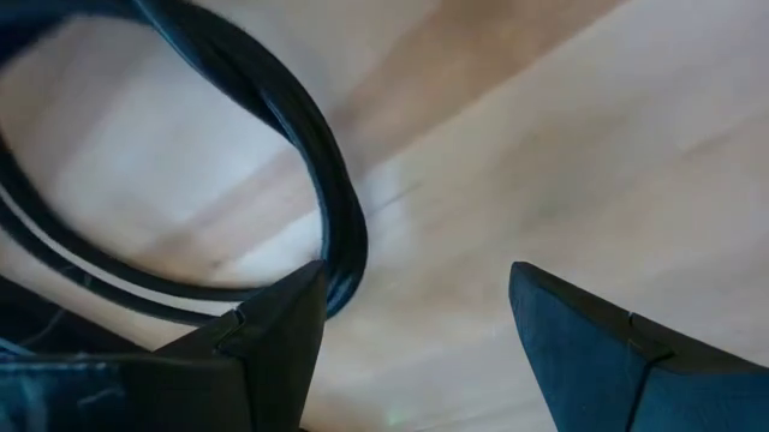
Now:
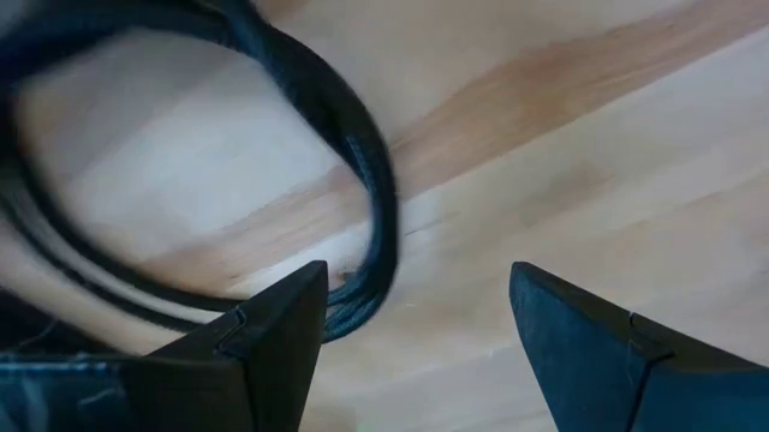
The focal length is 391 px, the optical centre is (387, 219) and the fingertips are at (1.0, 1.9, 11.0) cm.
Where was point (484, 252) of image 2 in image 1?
[463, 224]
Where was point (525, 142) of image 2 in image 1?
[480, 96]
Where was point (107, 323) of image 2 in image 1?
[115, 318]
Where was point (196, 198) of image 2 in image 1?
[166, 186]
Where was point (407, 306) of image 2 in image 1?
[391, 287]
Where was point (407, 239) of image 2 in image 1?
[374, 218]
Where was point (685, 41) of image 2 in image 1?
out of view
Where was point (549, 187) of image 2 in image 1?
[519, 146]
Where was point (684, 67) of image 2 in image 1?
out of view
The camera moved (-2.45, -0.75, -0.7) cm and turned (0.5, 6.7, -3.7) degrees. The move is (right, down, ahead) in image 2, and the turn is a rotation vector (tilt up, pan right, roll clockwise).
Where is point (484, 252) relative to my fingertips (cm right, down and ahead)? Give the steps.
Match in image 1: (463, 224)
Lens distortion: small
With the camera's turn undone = (463, 224) rotated by (-0.5, -6.7, 3.7) degrees = (416, 231)
Shift in x = 416 - 484 = -68 px
Pixels from centre = 416 - 387 = 29 px
Depth = (focal length * move right - pixels from centre * move ahead) / shift = (391 * (-2.45) - 29 * (-0.7)) / (-68) = (-957.95 - (-20.3)) / (-68) = -937.65 / (-68) = 13.8 cm
Right of the camera = (x - centre x) * depth / focal length = (484 - 387) * 13.8 / 391 = 3.4 cm
Down from the camera = (y - centre y) * depth / focal length = (252 - 219) * 13.8 / 391 = 1.2 cm
Offset = (right, down, depth) - fingertips = (3.4, 1.2, 13.8) - (1.0, 1.9, 11.0) = (2.4, -0.7, 2.8) cm
Between the fingers? no
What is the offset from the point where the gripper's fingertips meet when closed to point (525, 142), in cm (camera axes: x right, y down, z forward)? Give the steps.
Match in image 1: (480, 96)
Lens distortion: small
With the camera's turn undone = (480, 96) rotated by (-0.5, -6.7, 3.7) degrees = (440, 107)
Shift in x = 440 - 525 = -85 px
Pixels from centre = 440 - 387 = 53 px
Depth = (focal length * move right - pixels from centre * move ahead) / shift = (391 * (-2.45) - 53 * (-0.7)) / (-85) = (-957.95 - (-37.1)) / (-85) = -920.85 / (-85) = 10.8 cm
Right of the camera = (x - centre x) * depth / focal length = (525 - 387) * 10.8 / 391 = 3.8 cm
Down from the camera = (y - centre y) * depth / focal length = (142 - 219) * 10.8 / 391 = -2.1 cm
Offset = (right, down, depth) - fingertips = (3.8, -2.1, 10.8) - (1.0, 1.9, 11.0) = (2.8, -4.0, -0.2) cm
Between the fingers? no
